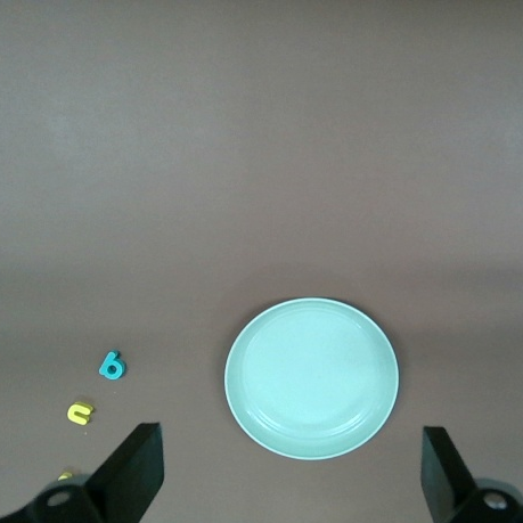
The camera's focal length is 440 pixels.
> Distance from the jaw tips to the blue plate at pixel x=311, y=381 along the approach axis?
About 13.7 inches.
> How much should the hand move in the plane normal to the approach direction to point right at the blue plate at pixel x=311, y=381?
Left: 0.1 inches, down: 4.2 inches.
